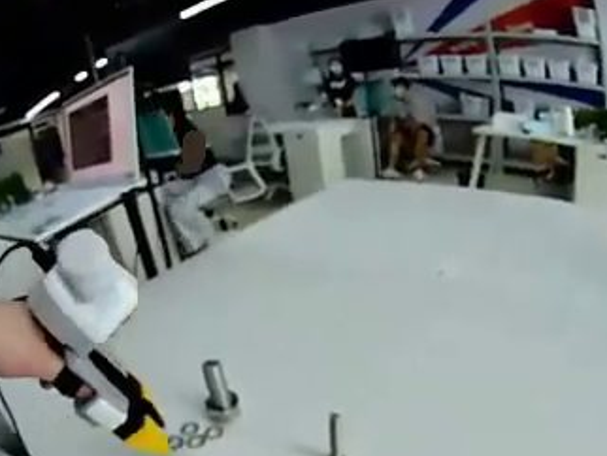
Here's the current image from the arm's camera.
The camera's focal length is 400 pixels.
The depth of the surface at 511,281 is 0.580 m.
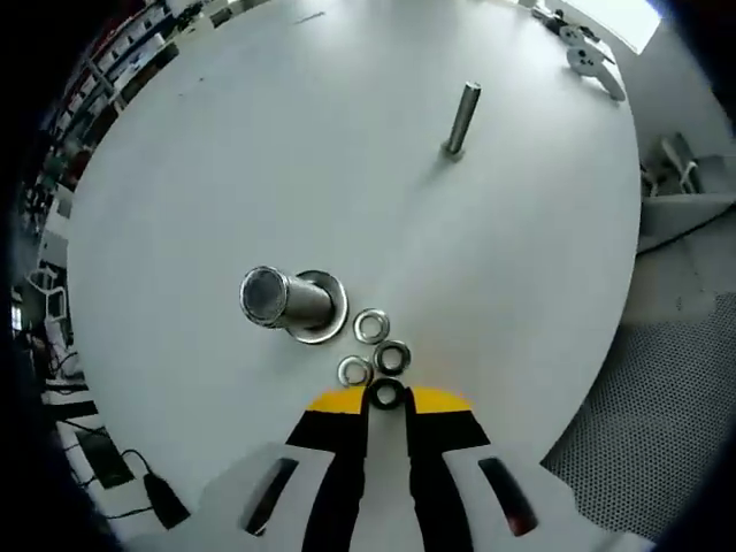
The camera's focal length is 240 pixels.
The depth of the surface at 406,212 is 0.140 m.
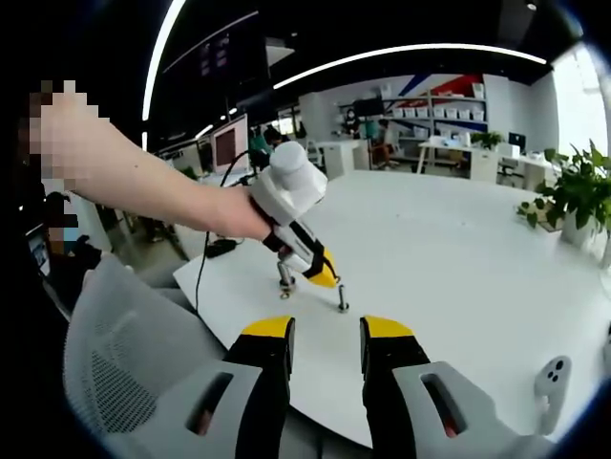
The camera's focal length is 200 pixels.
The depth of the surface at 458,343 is 0.217 m.
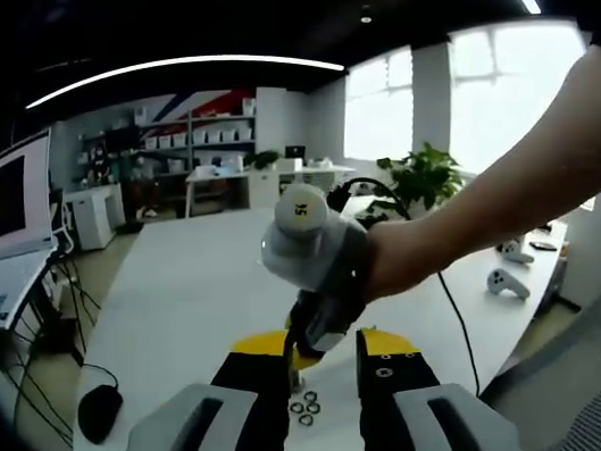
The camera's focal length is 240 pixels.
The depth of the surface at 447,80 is 2.073 m.
